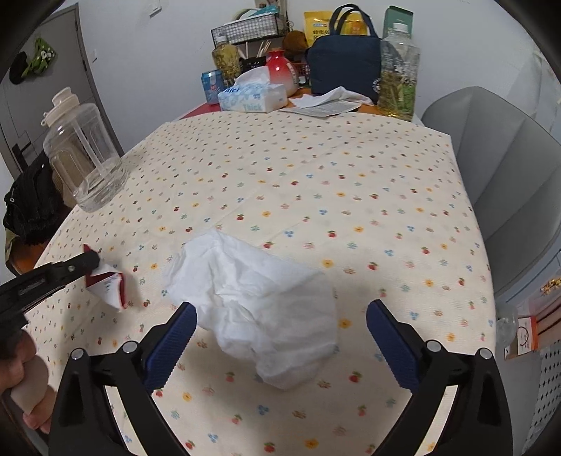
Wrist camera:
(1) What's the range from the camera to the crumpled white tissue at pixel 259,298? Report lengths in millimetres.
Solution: 156 mm.
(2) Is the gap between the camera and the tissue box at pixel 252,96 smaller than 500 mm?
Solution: Yes.
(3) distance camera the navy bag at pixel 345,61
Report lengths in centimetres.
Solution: 35.9 cm.
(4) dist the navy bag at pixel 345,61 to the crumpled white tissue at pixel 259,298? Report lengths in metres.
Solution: 0.534 m.
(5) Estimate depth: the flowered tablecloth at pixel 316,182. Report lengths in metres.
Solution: 0.232 m.
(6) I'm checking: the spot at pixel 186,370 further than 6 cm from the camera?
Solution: Yes.
